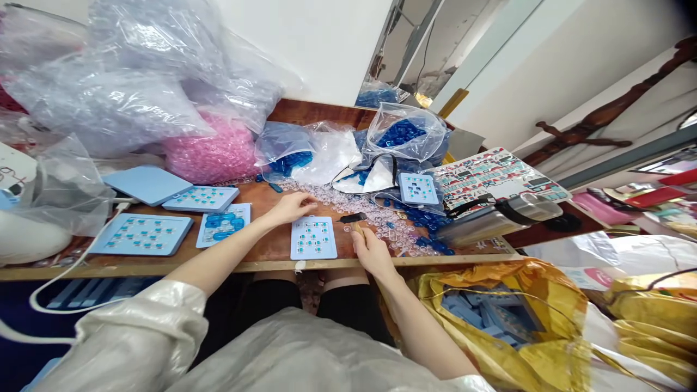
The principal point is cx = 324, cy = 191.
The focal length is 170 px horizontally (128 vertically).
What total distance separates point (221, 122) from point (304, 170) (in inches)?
10.63

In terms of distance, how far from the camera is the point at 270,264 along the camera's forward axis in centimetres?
34.5

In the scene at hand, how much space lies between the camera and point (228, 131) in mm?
426

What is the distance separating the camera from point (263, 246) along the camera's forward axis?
385 millimetres

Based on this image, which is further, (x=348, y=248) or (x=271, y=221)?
(x=348, y=248)

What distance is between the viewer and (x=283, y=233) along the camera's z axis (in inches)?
16.33

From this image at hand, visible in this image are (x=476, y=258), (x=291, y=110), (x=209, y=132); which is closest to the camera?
(x=209, y=132)

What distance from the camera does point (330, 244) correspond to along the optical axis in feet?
1.256

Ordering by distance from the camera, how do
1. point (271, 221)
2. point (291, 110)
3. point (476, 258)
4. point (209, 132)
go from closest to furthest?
point (271, 221), point (209, 132), point (476, 258), point (291, 110)

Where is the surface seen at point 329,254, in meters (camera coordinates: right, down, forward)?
(0.011, 0.179, 0.368)

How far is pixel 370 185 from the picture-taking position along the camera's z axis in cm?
53.9

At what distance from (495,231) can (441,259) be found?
0.140 m

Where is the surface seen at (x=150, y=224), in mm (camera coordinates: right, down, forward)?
(-358, 90, 355)

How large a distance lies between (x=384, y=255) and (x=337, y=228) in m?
0.155

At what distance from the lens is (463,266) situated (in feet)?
1.601

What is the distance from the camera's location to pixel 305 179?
0.522 meters

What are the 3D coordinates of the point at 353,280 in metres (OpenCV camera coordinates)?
(0.075, 0.308, 0.450)

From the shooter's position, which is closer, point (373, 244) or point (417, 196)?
point (373, 244)

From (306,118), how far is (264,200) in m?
0.499

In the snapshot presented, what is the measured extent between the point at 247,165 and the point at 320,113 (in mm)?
443

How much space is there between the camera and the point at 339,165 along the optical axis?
59.4 cm

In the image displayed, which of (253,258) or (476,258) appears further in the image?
(476,258)

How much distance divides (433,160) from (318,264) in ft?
1.850
